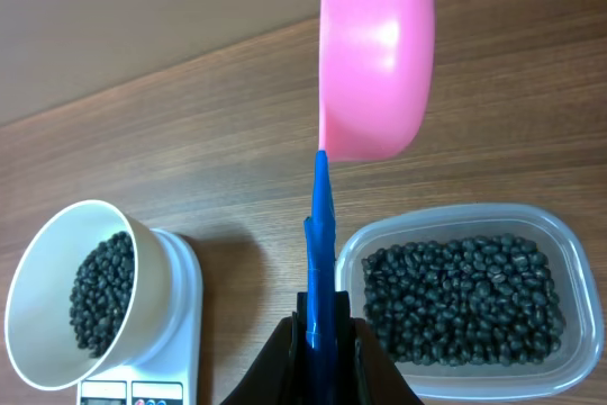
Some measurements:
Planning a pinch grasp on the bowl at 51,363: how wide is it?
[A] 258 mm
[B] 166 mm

B

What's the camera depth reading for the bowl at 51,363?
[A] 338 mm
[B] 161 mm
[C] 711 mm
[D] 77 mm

A

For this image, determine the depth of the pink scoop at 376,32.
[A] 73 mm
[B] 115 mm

B

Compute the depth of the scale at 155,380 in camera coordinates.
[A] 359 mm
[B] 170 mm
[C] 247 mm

A

